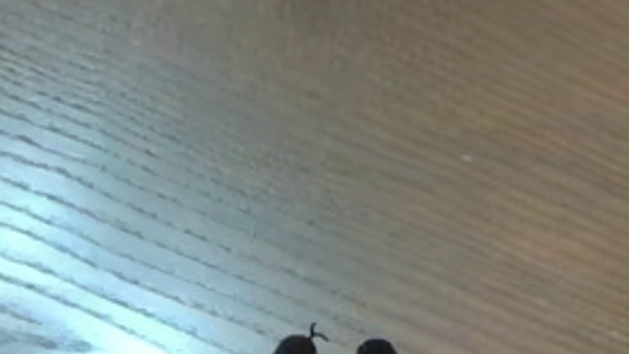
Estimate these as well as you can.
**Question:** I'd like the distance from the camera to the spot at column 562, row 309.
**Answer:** ~27.2 cm

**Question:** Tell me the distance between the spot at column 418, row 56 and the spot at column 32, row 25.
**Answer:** ~11.5 cm

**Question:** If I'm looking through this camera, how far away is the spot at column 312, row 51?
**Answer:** ~23.7 cm

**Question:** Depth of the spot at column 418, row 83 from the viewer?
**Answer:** ~24.3 cm

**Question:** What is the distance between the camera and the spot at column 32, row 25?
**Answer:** ~22.4 cm

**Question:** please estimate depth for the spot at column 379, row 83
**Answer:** ~24.2 cm

